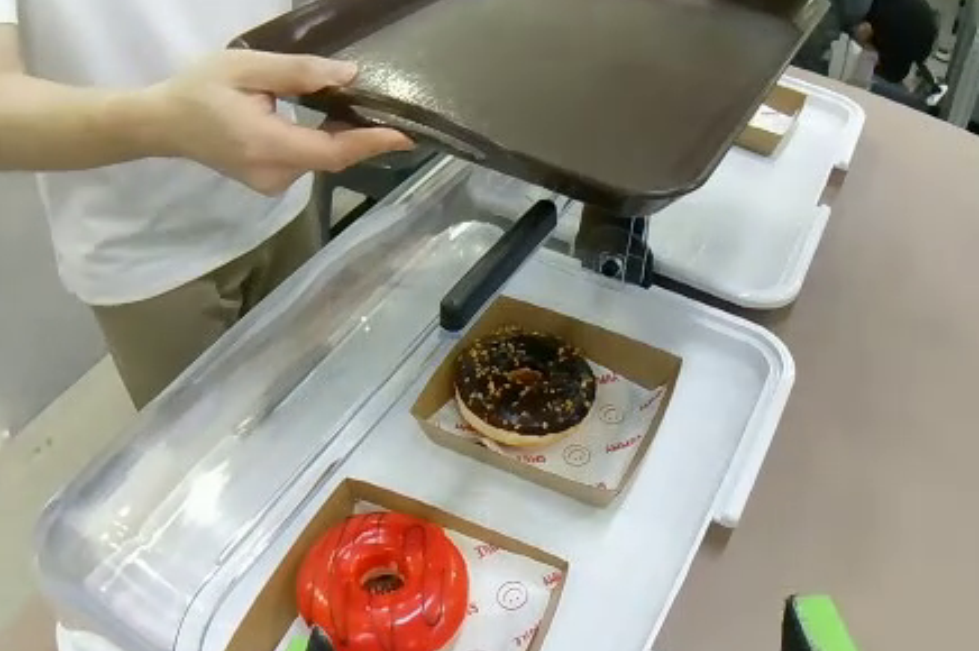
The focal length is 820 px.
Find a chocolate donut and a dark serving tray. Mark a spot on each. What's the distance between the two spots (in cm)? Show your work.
Chocolate donut: at (528, 380), depth ~ 52.5 cm
Dark serving tray: at (555, 57), depth ~ 50.4 cm
Offset across the image ~ 21.3 cm
Depth offset = 52.5 - 50.4 = 2.1 cm
Distance = sqrt(offset across the image**2 + depth offset**2) = sqrt(21.3**2 + 2.1**2) = 21.4 cm
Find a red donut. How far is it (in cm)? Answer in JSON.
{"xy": [385, 587], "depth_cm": 42.5}
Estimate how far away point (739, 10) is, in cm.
58.1
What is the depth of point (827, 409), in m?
0.561
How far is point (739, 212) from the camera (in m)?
0.711
